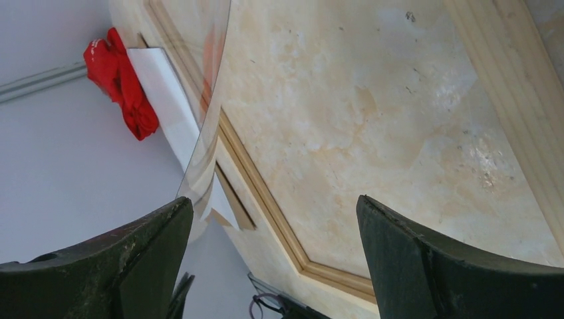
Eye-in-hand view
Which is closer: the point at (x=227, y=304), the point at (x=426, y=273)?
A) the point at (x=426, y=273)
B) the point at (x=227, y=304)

A

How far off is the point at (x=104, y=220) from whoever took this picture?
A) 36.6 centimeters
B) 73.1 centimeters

B

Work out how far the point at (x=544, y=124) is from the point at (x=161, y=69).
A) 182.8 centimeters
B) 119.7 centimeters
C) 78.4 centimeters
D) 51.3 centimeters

D

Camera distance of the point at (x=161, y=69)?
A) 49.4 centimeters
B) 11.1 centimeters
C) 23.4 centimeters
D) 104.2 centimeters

A

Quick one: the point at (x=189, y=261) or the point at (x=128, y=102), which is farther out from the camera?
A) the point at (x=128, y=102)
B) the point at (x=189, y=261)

B

